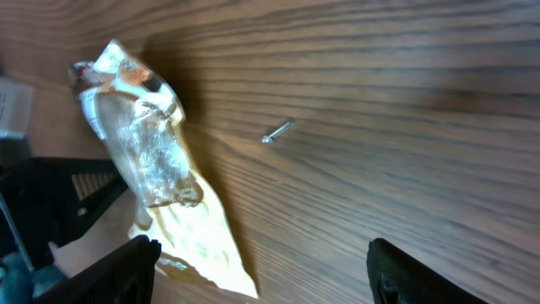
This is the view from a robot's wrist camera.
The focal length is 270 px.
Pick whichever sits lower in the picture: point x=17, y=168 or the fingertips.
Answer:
In the picture, the fingertips appear lower than point x=17, y=168.
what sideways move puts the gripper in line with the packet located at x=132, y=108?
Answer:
Around 0.094 m to the left.
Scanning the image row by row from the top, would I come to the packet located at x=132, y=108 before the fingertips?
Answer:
Yep.
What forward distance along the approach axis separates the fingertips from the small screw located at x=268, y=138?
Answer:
Still 0.092 m.
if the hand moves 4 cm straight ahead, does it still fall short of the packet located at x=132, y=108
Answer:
yep
